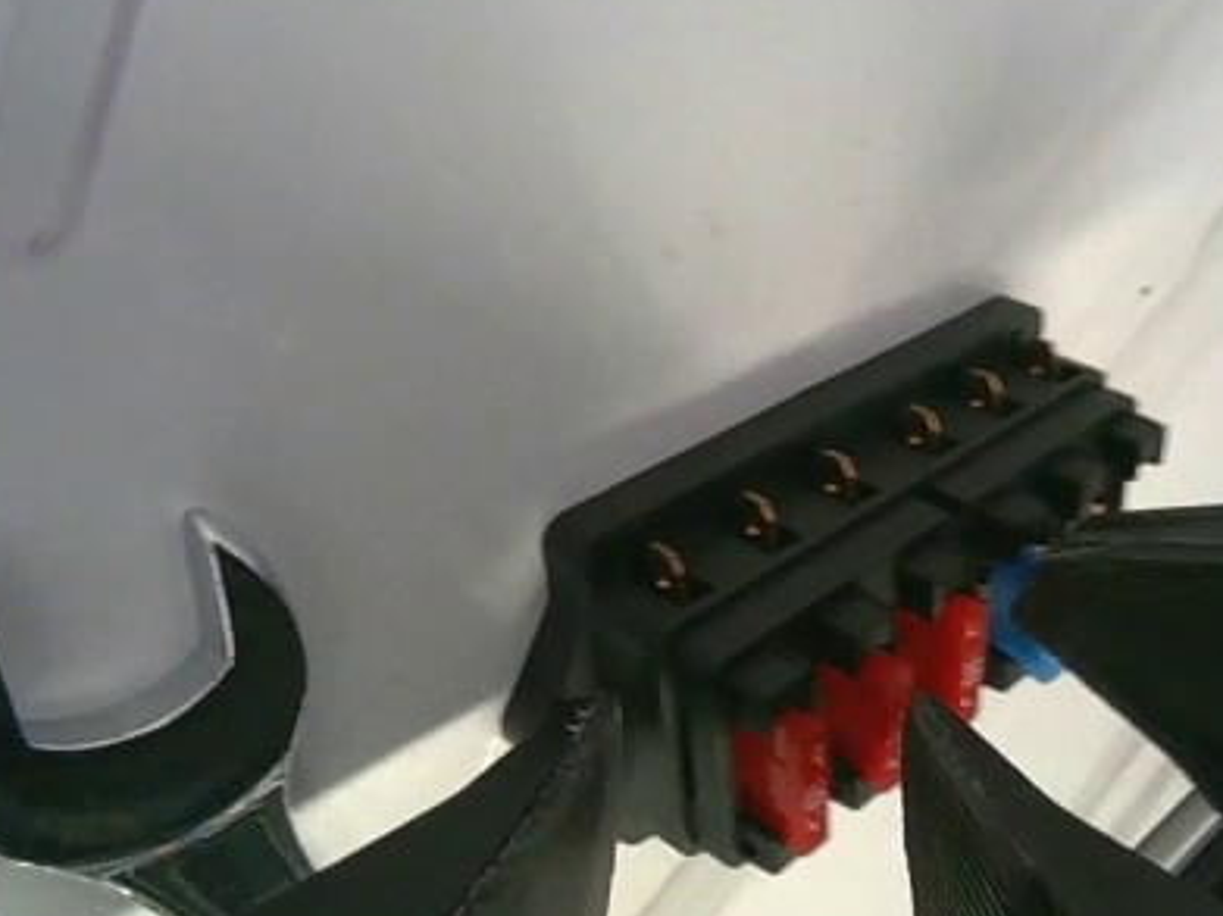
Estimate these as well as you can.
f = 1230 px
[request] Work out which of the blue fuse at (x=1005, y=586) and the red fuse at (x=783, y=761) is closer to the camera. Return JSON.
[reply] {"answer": "red fuse"}
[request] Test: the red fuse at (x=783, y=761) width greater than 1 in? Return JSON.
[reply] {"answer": false}
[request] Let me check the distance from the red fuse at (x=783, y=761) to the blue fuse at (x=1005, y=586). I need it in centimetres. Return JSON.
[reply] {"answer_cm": 4.5}
